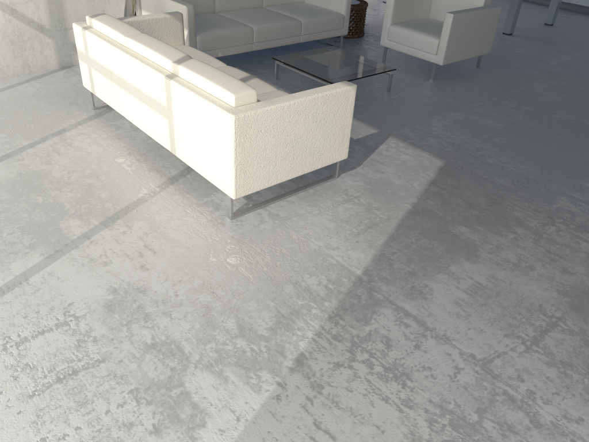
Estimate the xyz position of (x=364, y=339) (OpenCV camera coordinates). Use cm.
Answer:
(27, 47, 200)

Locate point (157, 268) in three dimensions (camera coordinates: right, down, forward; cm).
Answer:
(-61, 21, 228)

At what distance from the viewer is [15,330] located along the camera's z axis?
1936 millimetres

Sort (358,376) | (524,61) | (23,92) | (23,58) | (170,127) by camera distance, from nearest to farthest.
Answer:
(358,376) → (170,127) → (23,92) → (23,58) → (524,61)

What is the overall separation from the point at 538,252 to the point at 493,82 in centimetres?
274

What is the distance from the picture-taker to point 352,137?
3.57 meters

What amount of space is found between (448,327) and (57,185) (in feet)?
7.09

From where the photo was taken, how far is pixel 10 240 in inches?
94.0

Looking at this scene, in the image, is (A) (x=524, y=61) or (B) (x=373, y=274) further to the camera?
(A) (x=524, y=61)

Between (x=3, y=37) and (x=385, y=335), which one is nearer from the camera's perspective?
(x=385, y=335)

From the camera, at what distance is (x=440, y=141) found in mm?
3587

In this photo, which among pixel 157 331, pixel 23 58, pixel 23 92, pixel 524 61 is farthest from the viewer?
pixel 524 61

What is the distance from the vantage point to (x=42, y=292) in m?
2.12

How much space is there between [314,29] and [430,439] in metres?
4.18

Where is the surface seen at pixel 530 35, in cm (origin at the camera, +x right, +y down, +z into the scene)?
(296, -233, 641)

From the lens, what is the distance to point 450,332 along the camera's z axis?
2.06m

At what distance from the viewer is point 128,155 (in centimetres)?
315

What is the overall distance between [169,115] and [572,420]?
2.27m

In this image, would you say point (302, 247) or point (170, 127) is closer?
point (302, 247)

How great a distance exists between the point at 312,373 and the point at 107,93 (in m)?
2.40

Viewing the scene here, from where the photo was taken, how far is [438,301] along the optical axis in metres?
2.21

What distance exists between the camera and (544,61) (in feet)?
17.9

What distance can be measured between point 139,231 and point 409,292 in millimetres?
1321
